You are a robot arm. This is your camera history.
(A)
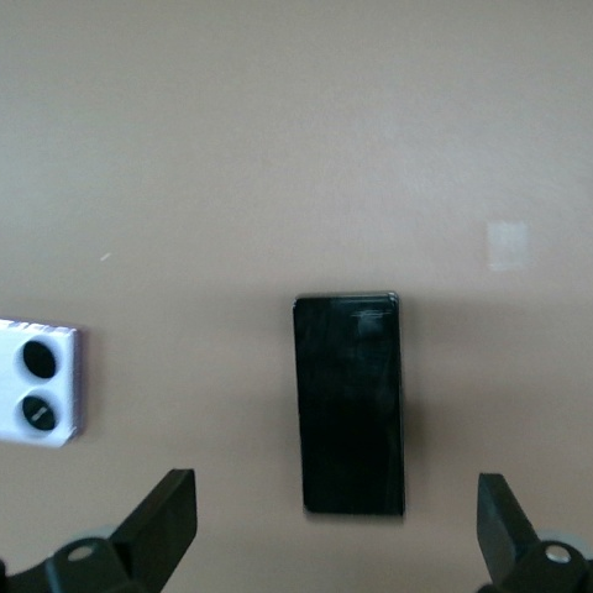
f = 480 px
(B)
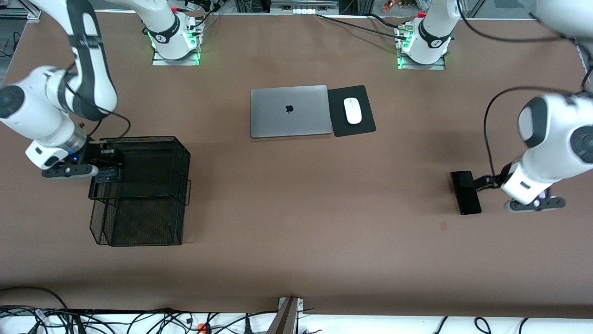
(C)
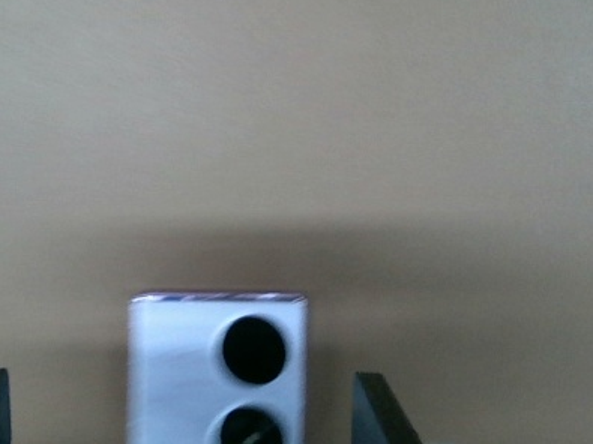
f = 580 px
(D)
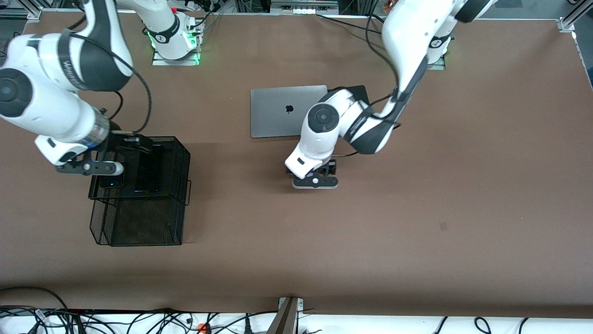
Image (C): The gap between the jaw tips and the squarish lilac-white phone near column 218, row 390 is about 81 mm.
